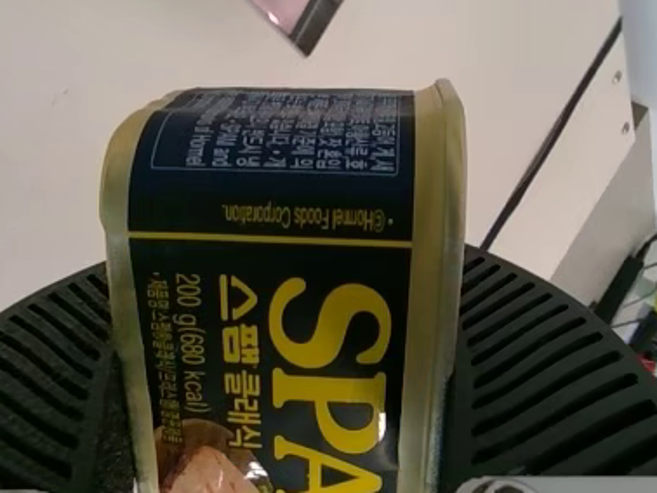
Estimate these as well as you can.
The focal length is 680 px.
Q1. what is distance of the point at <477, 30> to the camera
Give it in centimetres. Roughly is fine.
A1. around 43 cm

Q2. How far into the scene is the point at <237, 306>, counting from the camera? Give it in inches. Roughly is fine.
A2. around 4 in

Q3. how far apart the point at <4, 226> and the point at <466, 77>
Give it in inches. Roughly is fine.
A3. around 12 in

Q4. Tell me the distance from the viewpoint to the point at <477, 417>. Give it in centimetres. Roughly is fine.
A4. around 9 cm

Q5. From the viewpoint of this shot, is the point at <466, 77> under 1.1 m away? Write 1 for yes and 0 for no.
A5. 1

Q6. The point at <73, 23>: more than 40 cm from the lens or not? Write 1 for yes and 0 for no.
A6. 0

